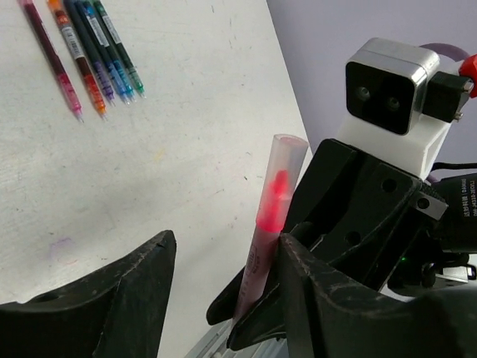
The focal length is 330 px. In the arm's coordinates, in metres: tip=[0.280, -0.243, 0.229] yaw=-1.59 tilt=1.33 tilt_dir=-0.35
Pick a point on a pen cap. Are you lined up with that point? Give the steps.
Pen cap: at (288, 150)
Where the gripper would land, going straight down: (225, 239)
Offset right in the picture ≈ -0.016 m (measured parallel to the ground, though from here the point appears right of the landing spot)
Offset up in the picture ≈ 0.026 m
Picture right, in the arm's axes = (cos(yaw), sin(yaw)) = (cos(-1.59), sin(-1.59)) = (-0.019, -1.000)
Picture up, in the arm's axes = (-sin(yaw), cos(yaw)) = (1.000, -0.019)
Move = offset right * picture right + offset up * picture up = -0.016 * (-0.019, -1.000) + 0.026 * (1.000, -0.019) = (0.026, 0.016) m
Target = tip + move = (0.280, -0.243) + (0.026, 0.016) = (0.306, -0.227) m
Distance to move = sqrt(0.026^2 + 0.016^2) = 0.031 m
Lined up (within 0.02 m)? 0.031 >= 0.02, so no
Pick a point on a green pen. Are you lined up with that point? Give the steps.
Green pen: at (114, 37)
Where the gripper would land, going straight down: (225, 239)
Offset right in the picture ≈ 0.036 m (measured parallel to the ground, though from here the point appears left of the landing spot)
Offset up in the picture ≈ 0.252 m
Picture right, in the arm's axes = (cos(yaw), sin(yaw)) = (cos(-1.59), sin(-1.59)) = (-0.019, -1.000)
Picture up, in the arm's axes = (-sin(yaw), cos(yaw)) = (1.000, -0.019)
Move = offset right * picture right + offset up * picture up = 0.036 * (-0.019, -1.000) + 0.252 * (1.000, -0.019) = (0.251, -0.041) m
Target = tip + move = (0.280, -0.243) + (0.251, -0.041) = (0.531, -0.284) m
Distance to move = sqrt(0.251^2 + (-0.041)^2) = 0.254 m
Lined up (within 0.02 m)? 0.254 >= 0.02, so no
